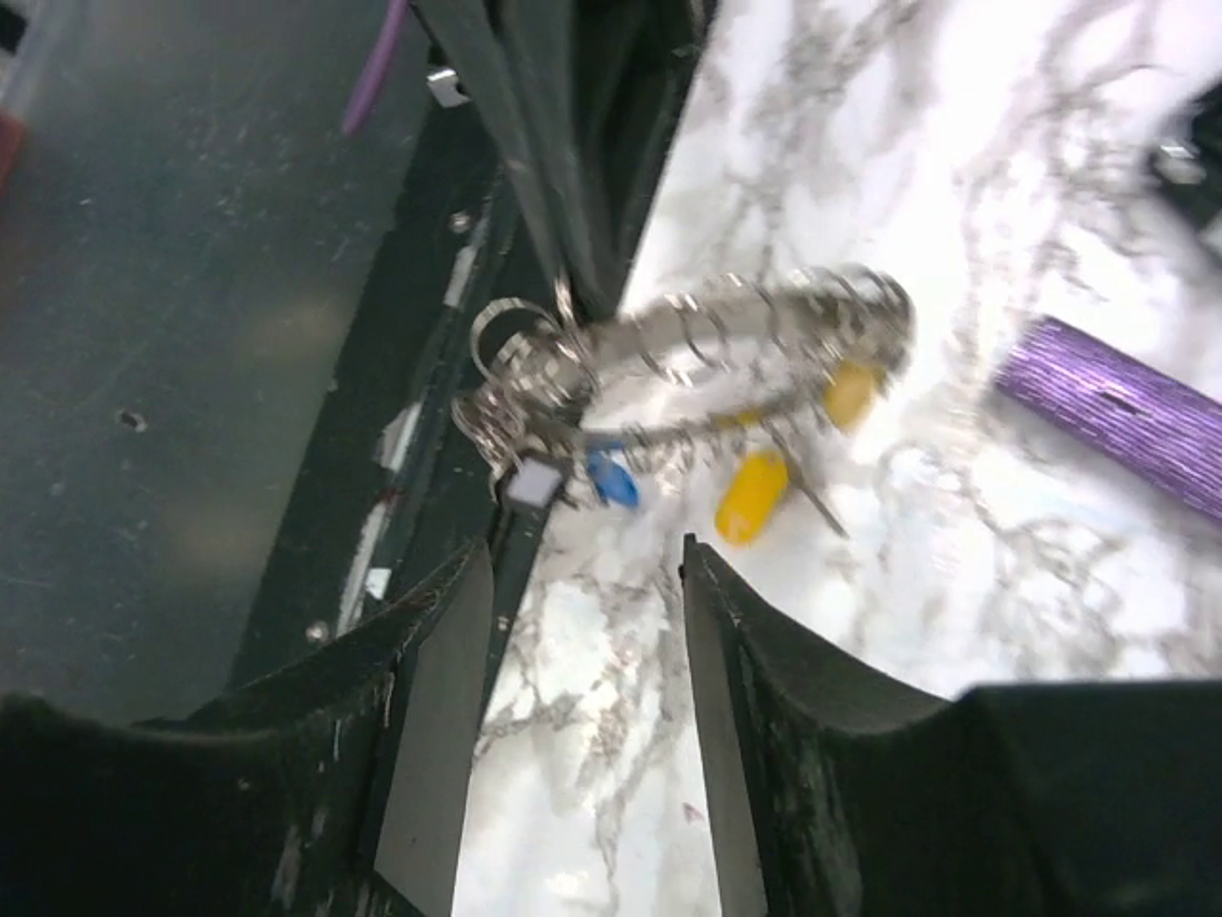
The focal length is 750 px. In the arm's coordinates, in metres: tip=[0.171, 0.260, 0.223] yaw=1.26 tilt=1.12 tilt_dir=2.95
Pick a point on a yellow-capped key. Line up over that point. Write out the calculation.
Yellow-capped key: pixel (760, 482)
Where the gripper would land: (715, 604)
Gap right in the image: about 0.025 m
Gap up in the image: about 0.054 m
Image right, in the arm's axes = (cos(yaw), sin(yaw)) = (cos(1.26), sin(1.26)) = (0.306, 0.952)
Image up, in the arm's axes = (-sin(yaw), cos(yaw)) = (-0.952, 0.306)
Move = gap right * image right + gap up * image up = 0.025 * (0.306, 0.952) + 0.054 * (-0.952, 0.306) = (-0.044, 0.040) m
Target = tip + move = (0.171, 0.260) + (-0.044, 0.040) = (0.127, 0.300) m
Length of the move = sqrt((-0.044)^2 + 0.040^2) = 0.059 m
Lined up to begin with (within 0.02 m)? 0.059 >= 0.02, so no
